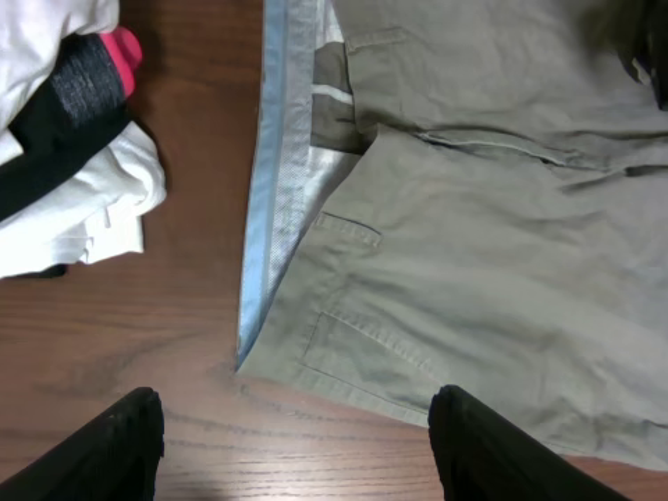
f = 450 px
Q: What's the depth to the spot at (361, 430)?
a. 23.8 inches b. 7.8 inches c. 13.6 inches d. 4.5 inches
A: c. 13.6 inches
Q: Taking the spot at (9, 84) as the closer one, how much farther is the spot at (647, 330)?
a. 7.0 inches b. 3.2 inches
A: a. 7.0 inches
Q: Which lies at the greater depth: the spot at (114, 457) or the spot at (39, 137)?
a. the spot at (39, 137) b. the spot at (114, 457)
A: a. the spot at (39, 137)
